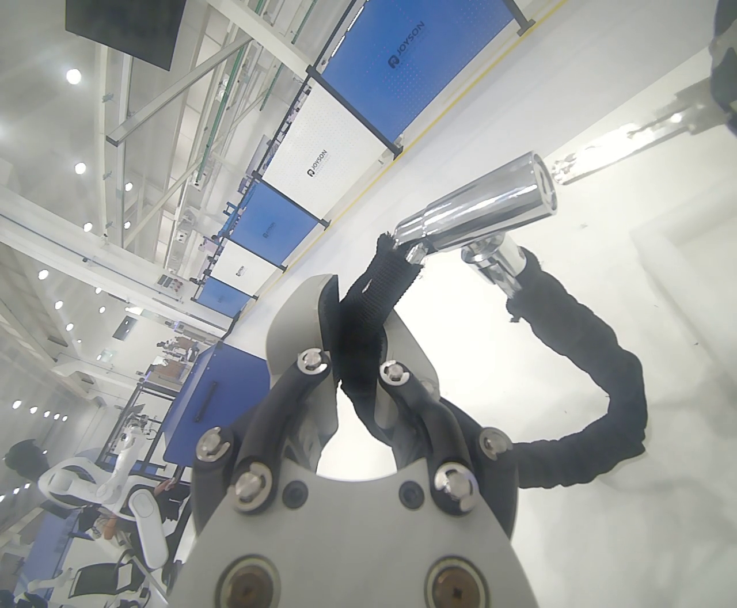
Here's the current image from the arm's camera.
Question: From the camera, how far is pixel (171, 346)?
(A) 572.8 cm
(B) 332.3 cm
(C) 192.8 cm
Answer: A

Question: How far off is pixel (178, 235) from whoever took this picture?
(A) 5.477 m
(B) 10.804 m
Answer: A

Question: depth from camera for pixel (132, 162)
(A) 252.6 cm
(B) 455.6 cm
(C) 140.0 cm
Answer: B

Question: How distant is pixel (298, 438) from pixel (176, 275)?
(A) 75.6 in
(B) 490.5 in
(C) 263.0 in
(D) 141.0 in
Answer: C

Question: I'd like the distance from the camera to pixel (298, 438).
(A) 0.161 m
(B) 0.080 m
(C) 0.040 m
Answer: B

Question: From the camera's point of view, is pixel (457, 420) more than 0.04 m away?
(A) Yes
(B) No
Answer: A

